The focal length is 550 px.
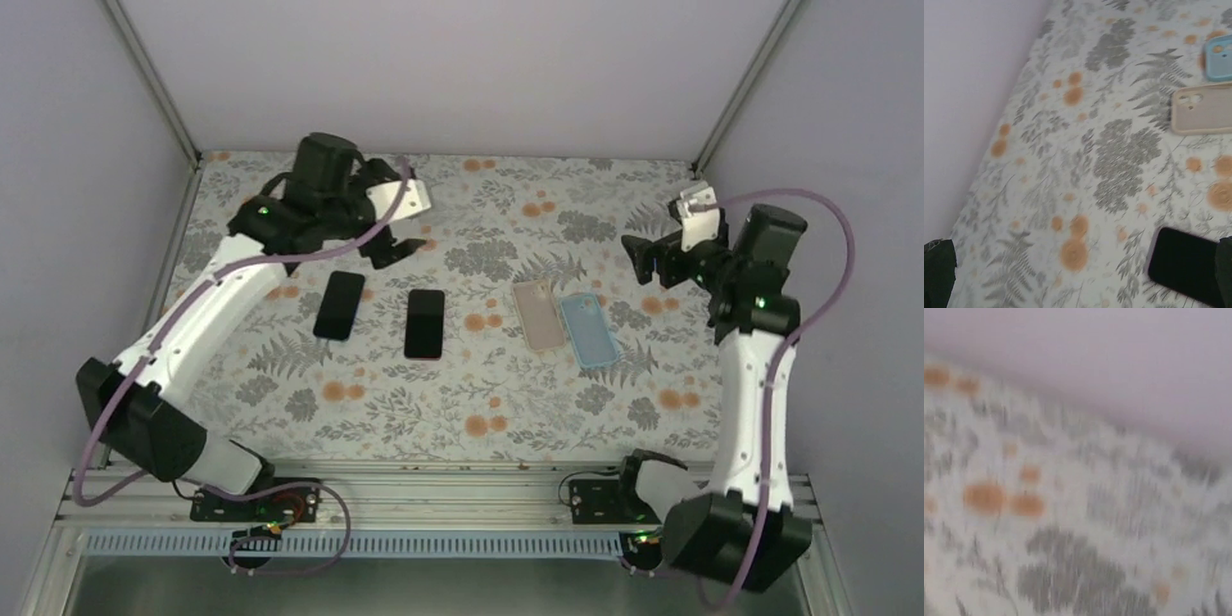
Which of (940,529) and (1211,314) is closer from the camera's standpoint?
(940,529)

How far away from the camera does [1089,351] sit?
57.1cm

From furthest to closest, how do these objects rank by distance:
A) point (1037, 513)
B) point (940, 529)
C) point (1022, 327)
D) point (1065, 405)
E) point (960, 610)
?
point (1065, 405) > point (1022, 327) > point (1037, 513) > point (940, 529) > point (960, 610)

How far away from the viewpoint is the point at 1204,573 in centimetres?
49.6

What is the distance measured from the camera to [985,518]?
0.486m

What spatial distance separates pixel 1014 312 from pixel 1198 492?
0.260m

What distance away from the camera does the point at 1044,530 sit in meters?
0.491

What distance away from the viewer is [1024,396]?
613 mm

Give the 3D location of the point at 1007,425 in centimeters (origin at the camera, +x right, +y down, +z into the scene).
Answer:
(-7.6, -3.8, 57.5)

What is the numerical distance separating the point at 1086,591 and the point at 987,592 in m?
0.083

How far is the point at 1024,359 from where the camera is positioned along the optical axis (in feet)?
1.979

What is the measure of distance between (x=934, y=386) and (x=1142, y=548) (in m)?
0.288

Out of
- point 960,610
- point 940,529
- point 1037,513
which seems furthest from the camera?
point 1037,513

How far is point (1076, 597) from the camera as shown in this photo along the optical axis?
1.479 feet

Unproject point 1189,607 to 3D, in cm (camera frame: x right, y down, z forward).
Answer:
(9.2, 12.3, 46.7)

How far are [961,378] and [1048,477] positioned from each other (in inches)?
6.61

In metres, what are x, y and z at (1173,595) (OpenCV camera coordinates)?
(0.080, 0.114, 0.473)

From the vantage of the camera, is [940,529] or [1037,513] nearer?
[940,529]

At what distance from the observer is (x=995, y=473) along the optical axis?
527 mm

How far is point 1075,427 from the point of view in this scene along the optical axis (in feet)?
1.948

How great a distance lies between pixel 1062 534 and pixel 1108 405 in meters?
0.175

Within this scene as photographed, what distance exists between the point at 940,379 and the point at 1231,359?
301 millimetres
